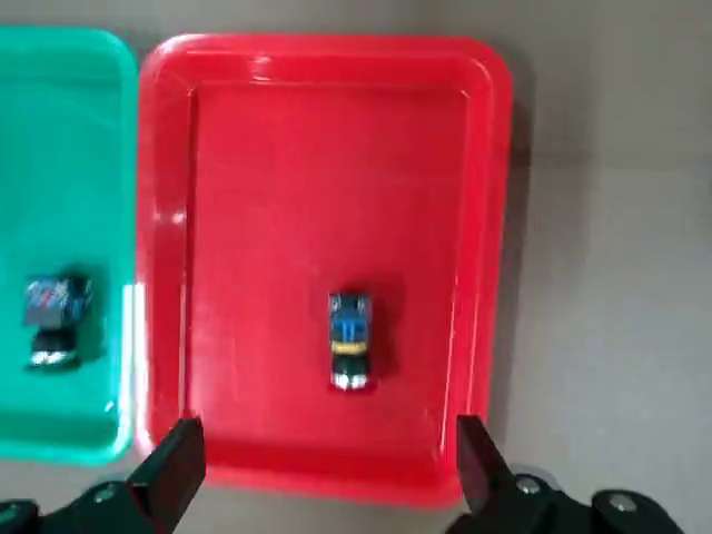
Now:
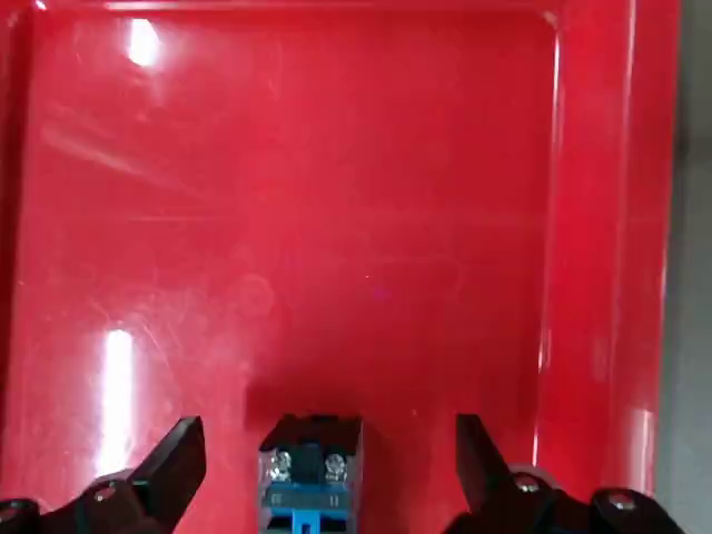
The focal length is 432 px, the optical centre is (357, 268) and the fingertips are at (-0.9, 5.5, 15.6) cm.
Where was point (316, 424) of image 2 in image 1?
[350, 289]
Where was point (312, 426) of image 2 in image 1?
[348, 290]
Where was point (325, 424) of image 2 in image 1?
[354, 288]
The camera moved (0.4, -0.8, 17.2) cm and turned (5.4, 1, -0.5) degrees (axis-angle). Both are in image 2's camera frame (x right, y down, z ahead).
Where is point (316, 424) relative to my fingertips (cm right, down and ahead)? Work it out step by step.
In image 1: (350, 289)
Lens distortion: small
Corrected for the turn = (350, 289) rotated by (-5.4, -1, 0.5) degrees = (342, 330)
Disparity in y = 330 - 424 = -94 px
Pixels from centre = 330 - 268 = 62 px
Depth = (focal length · move down - pixels from centre · move ahead) / disparity = (432 · (-0.8) - 62 · 17.2) / (-94) = (-345.6 - 1066.4) / (-94) = -1412 / (-94) = 15.0 cm
Right of the camera = (x - centre x) · depth / focal length = (316 - 357) · 15.0 / 432 = -1.4 cm
Down from the camera = (y - centre y) · depth / focal length = (424 - 268) · 15.0 / 432 = 5.4 cm
From the fingertips = (right, down, depth) - fingertips = (-1.4, 5.4, 15.0) - (-0.9, 5.5, 15.6) = (-0.5, -0.1, -0.6) cm
Between the fingers? yes
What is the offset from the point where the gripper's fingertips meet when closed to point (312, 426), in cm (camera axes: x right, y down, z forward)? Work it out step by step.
In image 1: (348, 290)
Lens distortion: small
Corrected for the turn = (348, 290) rotated by (-5.4, -1, 0.5) degrees = (340, 331)
Disparity in y = 331 - 426 = -95 px
Pixels from centre = 331 - 268 = 63 px
Depth = (focal length · move down - pixels from centre · move ahead) / disparity = (432 · (-0.8) - 63 · 17.2) / (-95) = (-345.6 - 1083.6) / (-95) = -1429.2 / (-95) = 15.0 cm
Right of the camera = (x - centre x) · depth / focal length = (312 - 357) · 15.0 / 432 = -1.6 cm
Down from the camera = (y - centre y) · depth / focal length = (426 - 268) · 15.0 / 432 = 5.5 cm
From the fingertips = (right, down, depth) - fingertips = (-1.6, 5.5, 15.0) - (-0.9, 5.5, 15.6) = (-0.7, 0.0, -0.6) cm
Between the fingers? yes
